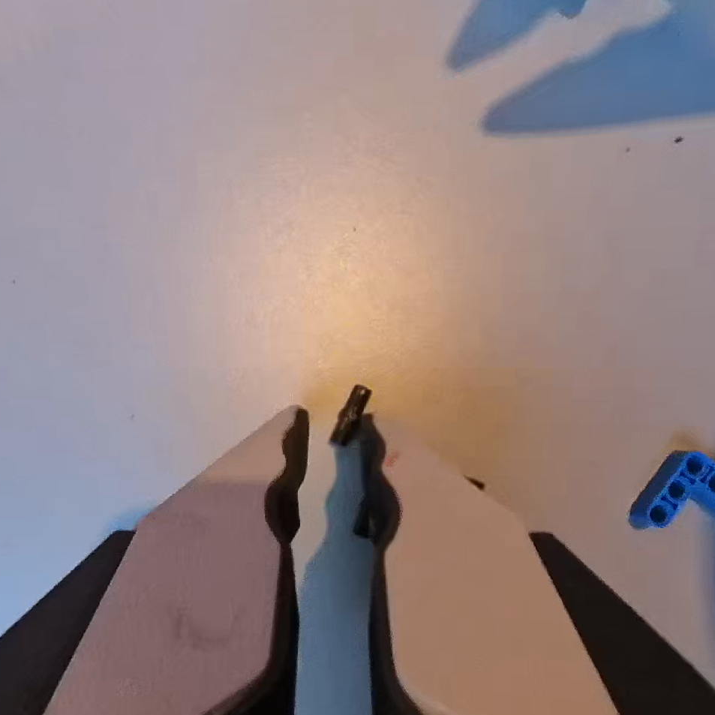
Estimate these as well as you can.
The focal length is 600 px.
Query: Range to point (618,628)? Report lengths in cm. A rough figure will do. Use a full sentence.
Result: The estimated depth of point (618,628) from the camera is 7 centimeters.
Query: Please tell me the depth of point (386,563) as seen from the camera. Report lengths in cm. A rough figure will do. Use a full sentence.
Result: Measured from the camera, point (386,563) is 8 centimeters away.
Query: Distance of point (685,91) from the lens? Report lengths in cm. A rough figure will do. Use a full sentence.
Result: The distance between the lens and point (685,91) is 18 centimeters.
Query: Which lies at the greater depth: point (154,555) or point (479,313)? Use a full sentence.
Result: Between point (154,555) and point (479,313), the one lying at greater depth is point (479,313).
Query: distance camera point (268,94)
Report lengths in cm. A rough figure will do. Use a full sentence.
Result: Point (268,94) is at a depth of 16 centimeters.
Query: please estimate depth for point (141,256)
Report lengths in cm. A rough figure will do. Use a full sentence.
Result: The camera is separated from point (141,256) by 15 centimeters.
